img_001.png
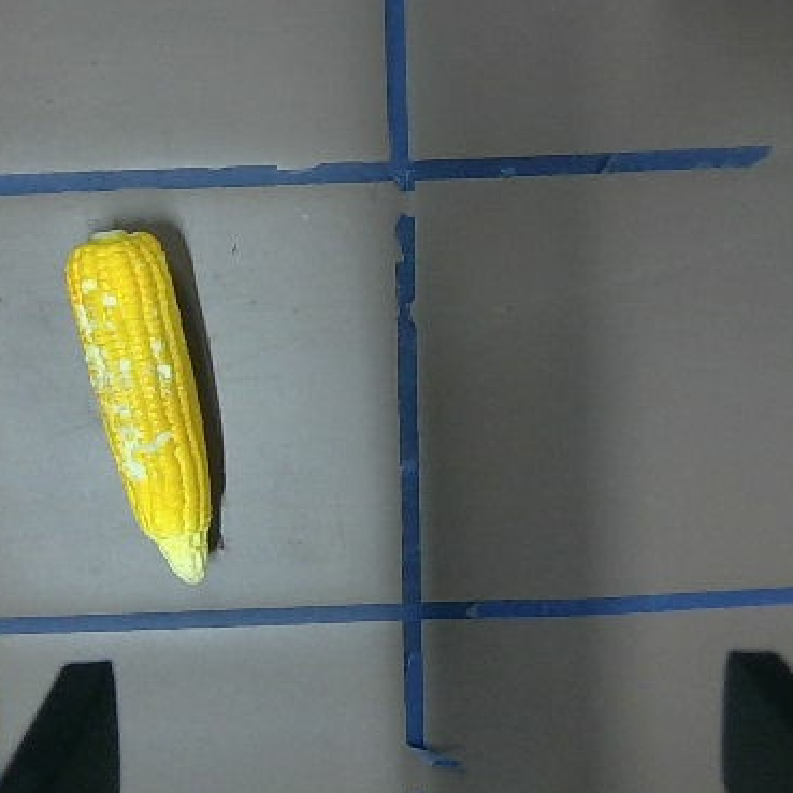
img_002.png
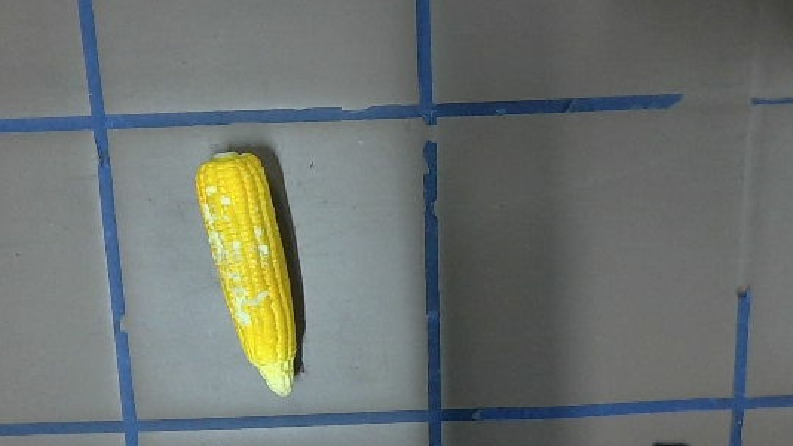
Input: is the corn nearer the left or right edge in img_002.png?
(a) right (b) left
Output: b
